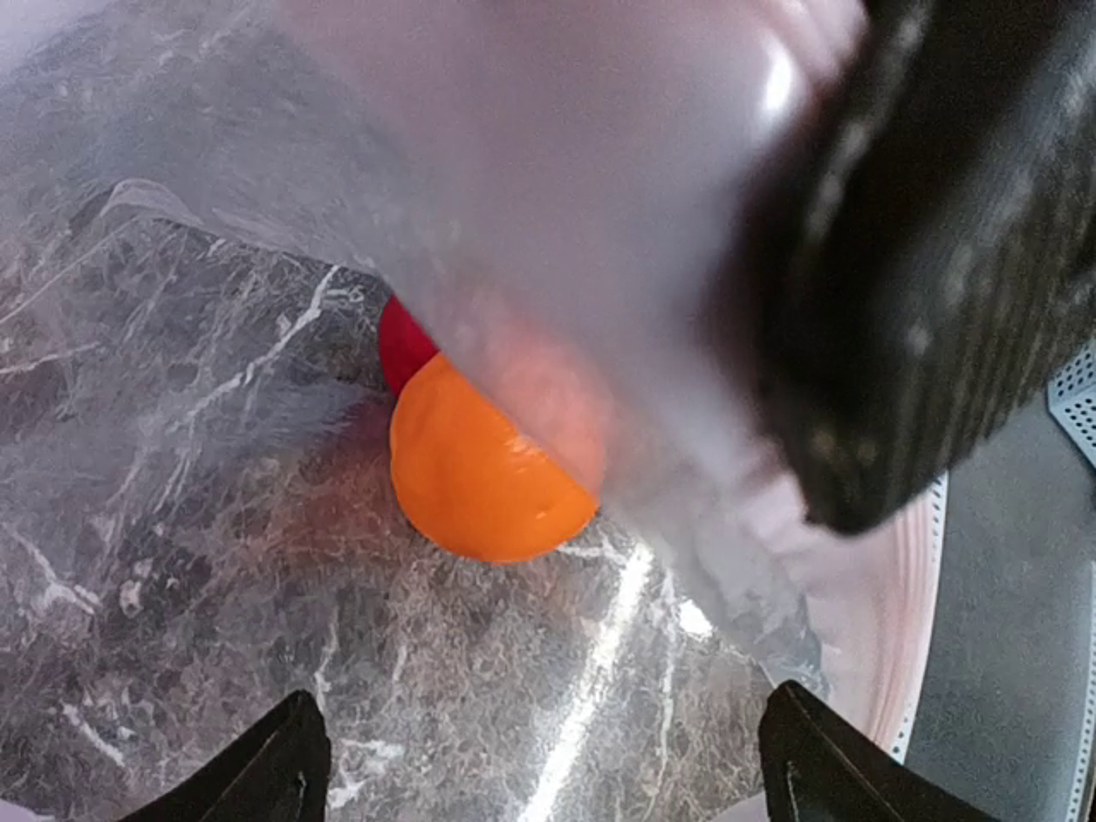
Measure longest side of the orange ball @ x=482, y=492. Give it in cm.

6.7 centimeters.

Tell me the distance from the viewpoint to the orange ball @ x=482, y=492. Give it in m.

0.170 meters.

